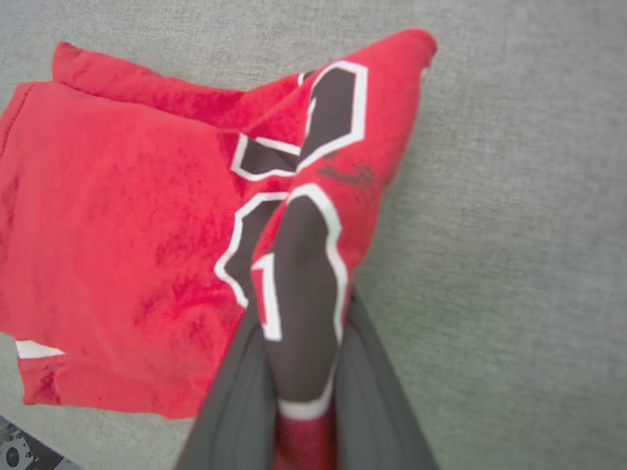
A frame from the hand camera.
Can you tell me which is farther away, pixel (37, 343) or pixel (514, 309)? Pixel (37, 343).
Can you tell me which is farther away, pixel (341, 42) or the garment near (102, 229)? Pixel (341, 42).
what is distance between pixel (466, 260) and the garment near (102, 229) 151 millimetres.
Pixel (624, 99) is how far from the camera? 129 millimetres.
